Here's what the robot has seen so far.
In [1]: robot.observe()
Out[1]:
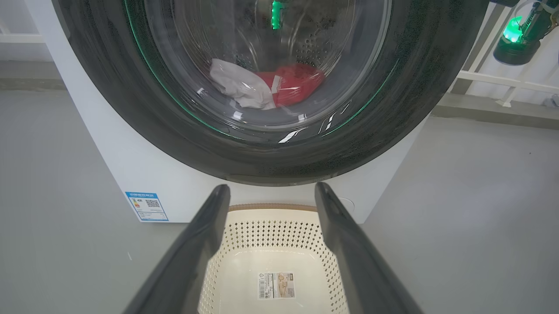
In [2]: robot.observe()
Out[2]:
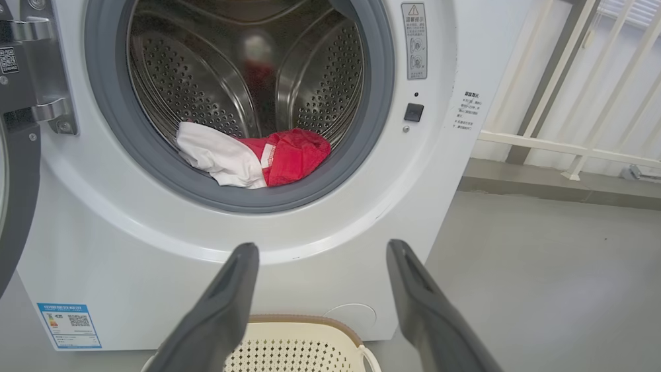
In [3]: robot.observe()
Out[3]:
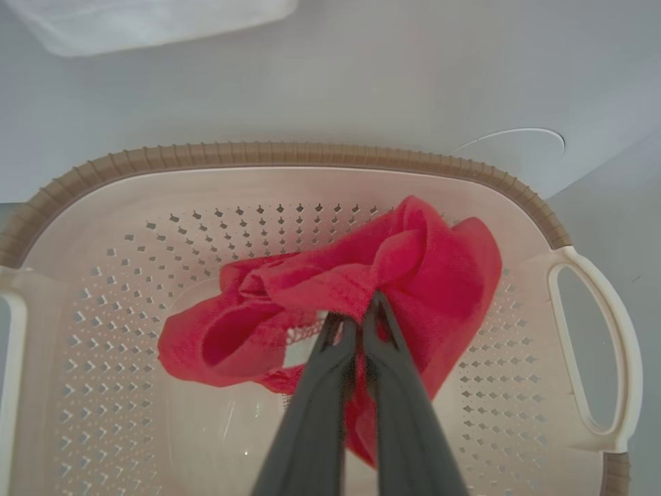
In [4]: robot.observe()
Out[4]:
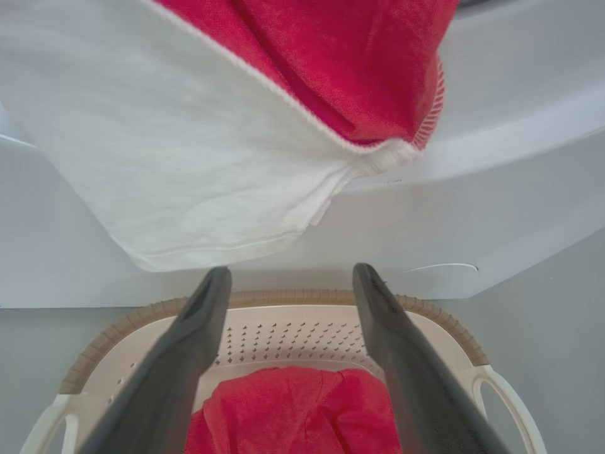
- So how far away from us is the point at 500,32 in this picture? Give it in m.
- 0.124 meters
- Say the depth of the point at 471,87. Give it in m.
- 0.144 meters
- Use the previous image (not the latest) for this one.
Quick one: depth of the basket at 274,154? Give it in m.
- 0.206 meters
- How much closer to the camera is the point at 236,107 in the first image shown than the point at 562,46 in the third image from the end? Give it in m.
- 0.873 meters
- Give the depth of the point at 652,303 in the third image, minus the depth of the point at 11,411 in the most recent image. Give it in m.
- 0.119 meters
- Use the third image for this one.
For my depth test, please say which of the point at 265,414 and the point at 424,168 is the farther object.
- the point at 265,414
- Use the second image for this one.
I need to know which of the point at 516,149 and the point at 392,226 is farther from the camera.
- the point at 516,149
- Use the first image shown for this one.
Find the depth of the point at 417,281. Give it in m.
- 0.514 meters
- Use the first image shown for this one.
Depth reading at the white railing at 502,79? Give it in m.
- 1.095 meters
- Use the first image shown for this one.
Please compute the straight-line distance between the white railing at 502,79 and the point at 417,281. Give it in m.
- 1.307 meters
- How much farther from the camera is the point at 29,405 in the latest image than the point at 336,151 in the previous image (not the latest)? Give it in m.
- 0.047 meters
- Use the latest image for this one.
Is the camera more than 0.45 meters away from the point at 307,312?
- no
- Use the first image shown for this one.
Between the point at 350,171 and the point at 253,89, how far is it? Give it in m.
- 0.245 meters
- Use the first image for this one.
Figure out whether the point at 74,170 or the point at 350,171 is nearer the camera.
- the point at 350,171
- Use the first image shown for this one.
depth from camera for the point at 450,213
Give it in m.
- 0.716 meters
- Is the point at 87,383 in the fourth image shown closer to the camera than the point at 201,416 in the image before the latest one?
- yes
